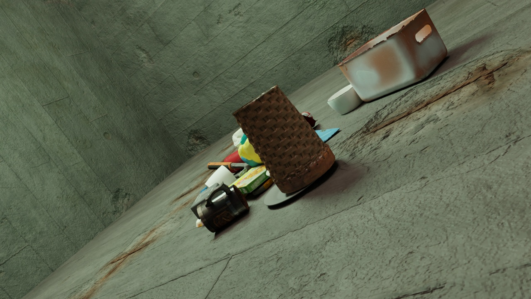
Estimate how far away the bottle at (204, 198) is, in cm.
118.8
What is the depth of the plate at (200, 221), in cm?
116.6
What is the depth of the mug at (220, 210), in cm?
95.5
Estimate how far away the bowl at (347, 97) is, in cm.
126.5
